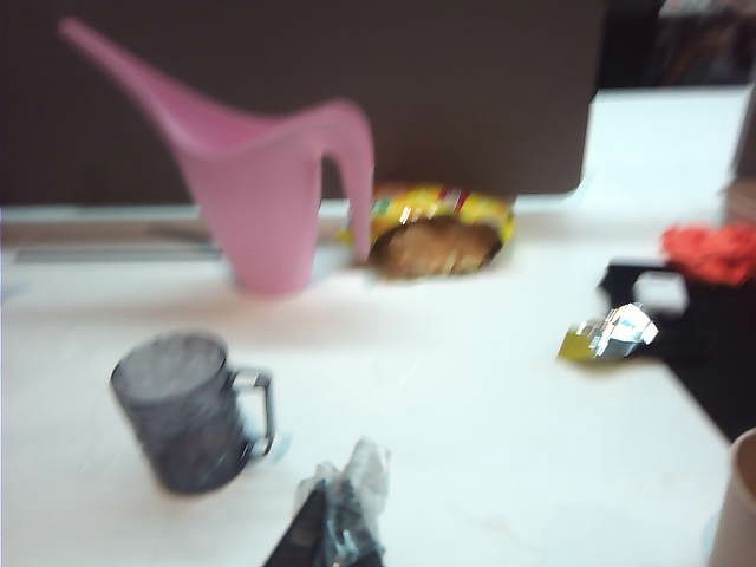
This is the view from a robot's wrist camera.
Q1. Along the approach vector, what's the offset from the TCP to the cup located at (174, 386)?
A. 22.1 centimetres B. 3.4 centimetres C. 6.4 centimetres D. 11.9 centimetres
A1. A

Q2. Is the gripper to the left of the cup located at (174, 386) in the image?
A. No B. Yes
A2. A

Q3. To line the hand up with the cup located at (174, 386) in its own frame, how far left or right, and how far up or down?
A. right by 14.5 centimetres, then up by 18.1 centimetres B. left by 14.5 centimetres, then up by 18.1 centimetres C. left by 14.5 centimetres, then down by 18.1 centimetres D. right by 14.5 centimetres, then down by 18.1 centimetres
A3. C

